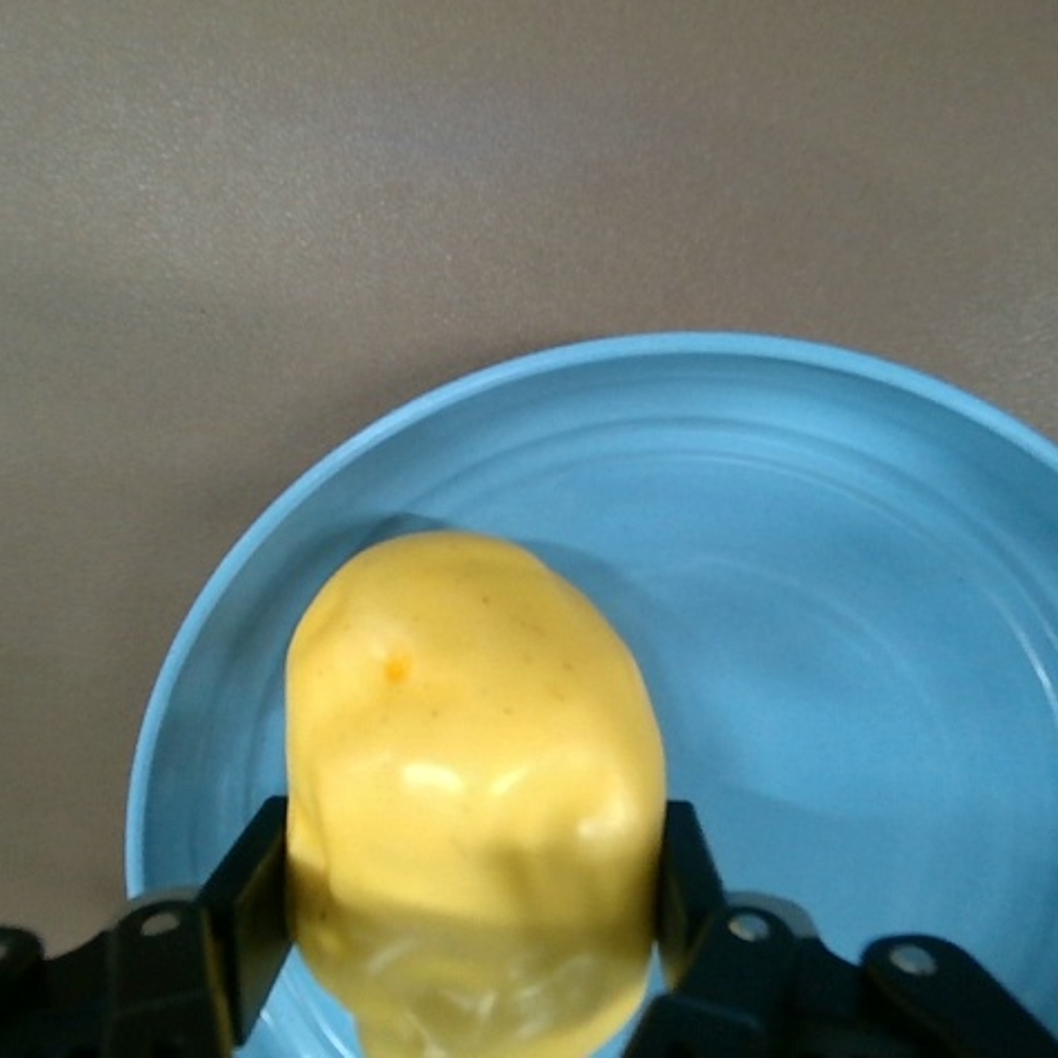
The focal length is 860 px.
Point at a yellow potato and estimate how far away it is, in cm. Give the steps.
Location: (478, 756)
Opposite edges: (290, 794), (663, 794)
Size in the image = 663 - 290 = 373 px
True size ≈ 5.8 cm
Distance = focal length · true size / size in the image = 860 · 5.8 / 373 = 13.4 cm
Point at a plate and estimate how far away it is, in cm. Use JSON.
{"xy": [947, 692], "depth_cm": 16.3}
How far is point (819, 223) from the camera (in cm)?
15.4
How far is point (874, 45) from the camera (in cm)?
14.8
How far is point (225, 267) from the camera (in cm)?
16.0
